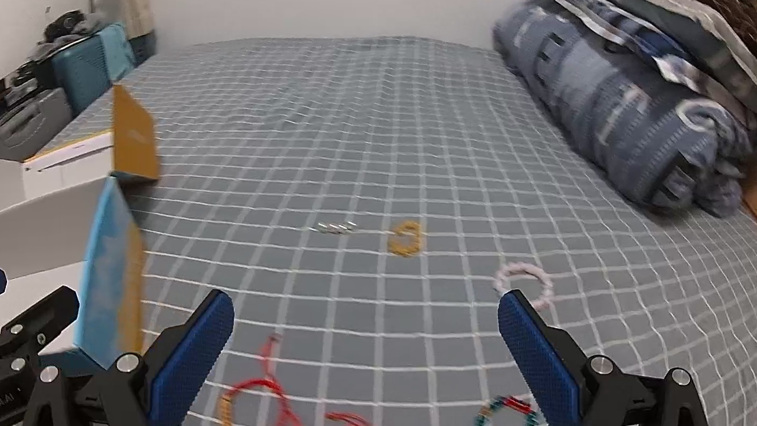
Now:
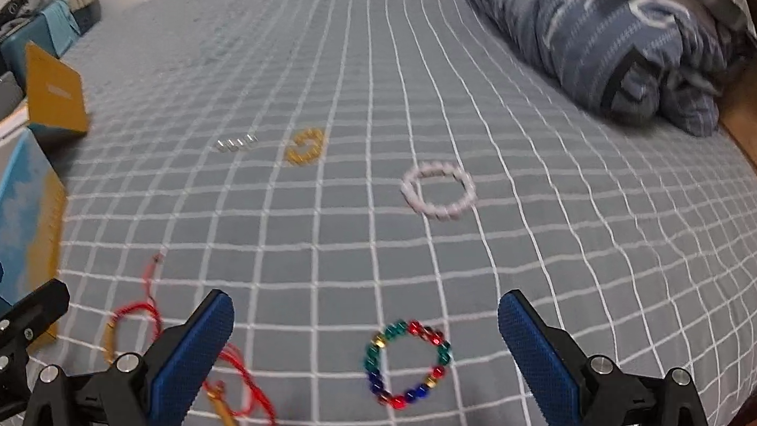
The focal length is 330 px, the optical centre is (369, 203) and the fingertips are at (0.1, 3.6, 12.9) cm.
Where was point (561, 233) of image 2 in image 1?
[615, 322]
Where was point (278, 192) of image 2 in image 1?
[389, 282]
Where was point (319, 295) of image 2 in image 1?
[436, 377]
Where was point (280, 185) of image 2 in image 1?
[390, 276]
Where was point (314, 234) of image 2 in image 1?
[427, 324]
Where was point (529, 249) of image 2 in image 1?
[590, 336]
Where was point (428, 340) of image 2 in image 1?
[520, 410]
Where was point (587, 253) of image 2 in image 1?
[633, 337]
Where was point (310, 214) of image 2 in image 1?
[420, 305]
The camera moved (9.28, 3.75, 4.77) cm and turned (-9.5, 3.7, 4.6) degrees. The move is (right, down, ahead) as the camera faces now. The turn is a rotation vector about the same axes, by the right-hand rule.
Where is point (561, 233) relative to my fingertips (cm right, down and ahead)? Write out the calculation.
In image 1: (615, 322)
Lens distortion: too large to triangulate
Depth by eye ≈ 28.0 cm
Right of the camera ≈ 18.6 cm
Down from the camera ≈ 2.9 cm
Offset = (right, down, depth) − fingertips = (18.6, 2.9, 28.0) − (0.1, 3.6, 12.9) = (18.5, -0.7, 15.1) cm
Between the fingers? no
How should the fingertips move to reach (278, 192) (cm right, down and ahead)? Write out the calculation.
In image 1: (389, 282)
Lens distortion: small
Corrected for the turn = (389, 282) rotated by (9.5, -3.7, -4.6) degrees = (371, 225)
Disparity in x = 371 − 278 = 93 px
Pixels from centre = 371 − 369 = 2 px
Depth = (focal length × move right − pixels from centre × move ahead) / disparity = (330 × 9.28 − 2 × 4.77) / 93 = (3062.4 − 9.54) / 93 = 3052.86 / 93 = 32.8 cm
Right of the camera ≈ -9.3 cm
Down from the camera ≈ -1.1 cm
Offset = (right, down, depth) − fingertips = (-9.3, -1.1, 32.8) − (0.1, 3.6, 12.9) = (-9.4, -4.7, 19.9) cm
Between the fingers? no
